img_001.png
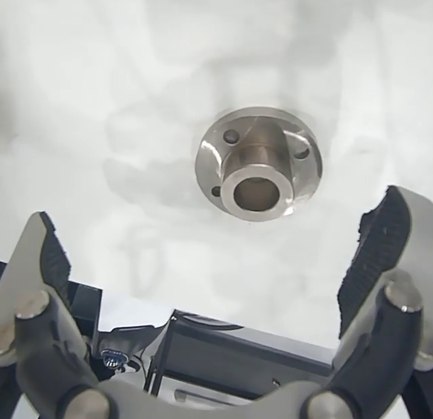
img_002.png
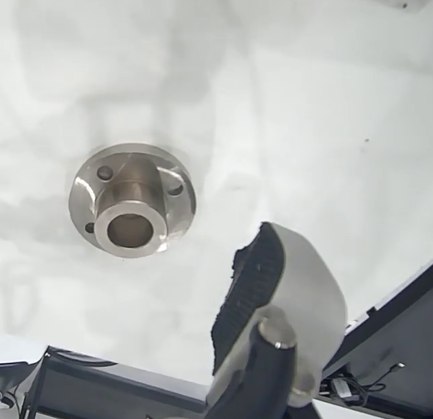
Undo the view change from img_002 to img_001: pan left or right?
right
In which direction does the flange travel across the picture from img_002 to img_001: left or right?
right
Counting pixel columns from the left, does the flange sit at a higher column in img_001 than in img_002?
yes
